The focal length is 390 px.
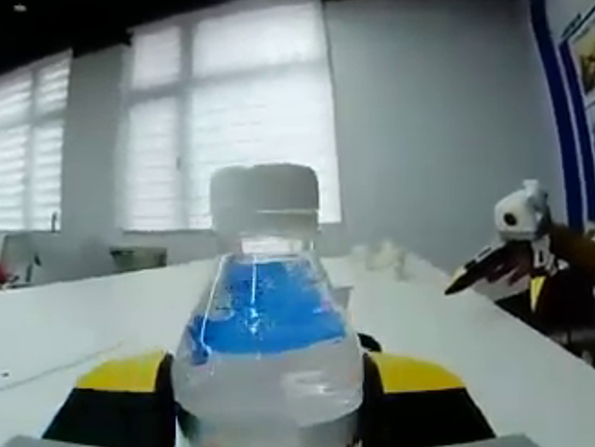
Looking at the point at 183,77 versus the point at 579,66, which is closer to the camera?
the point at 579,66

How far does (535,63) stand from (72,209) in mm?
3884

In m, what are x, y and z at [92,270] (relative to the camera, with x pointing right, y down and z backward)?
(-0.942, 0.239, -1.617)

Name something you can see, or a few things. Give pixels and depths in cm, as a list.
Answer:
- bottle [270, 400]: 8.2 cm

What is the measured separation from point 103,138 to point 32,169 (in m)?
0.93

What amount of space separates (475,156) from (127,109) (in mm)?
2679

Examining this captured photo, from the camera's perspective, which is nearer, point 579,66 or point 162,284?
point 162,284

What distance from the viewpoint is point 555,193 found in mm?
2272

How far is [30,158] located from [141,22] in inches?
66.11

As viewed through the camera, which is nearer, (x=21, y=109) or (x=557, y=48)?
(x=557, y=48)

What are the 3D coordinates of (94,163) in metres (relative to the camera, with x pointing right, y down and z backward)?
(-1.697, -0.462, -2.904)

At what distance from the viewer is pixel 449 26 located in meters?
2.40

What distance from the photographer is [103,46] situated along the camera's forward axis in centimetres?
289.5

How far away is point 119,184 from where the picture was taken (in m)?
2.86

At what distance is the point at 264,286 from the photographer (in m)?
0.10

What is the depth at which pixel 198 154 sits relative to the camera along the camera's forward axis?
108.86 inches

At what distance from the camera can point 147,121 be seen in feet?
9.29

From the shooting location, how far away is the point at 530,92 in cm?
229.3
